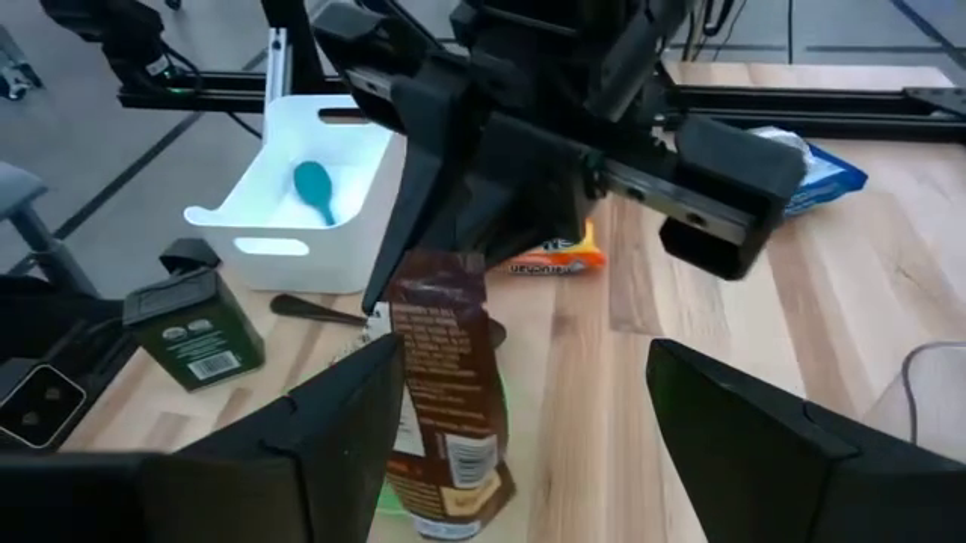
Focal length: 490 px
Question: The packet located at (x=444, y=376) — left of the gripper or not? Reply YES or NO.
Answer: YES

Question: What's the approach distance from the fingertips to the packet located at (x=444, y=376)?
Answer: 0.03m

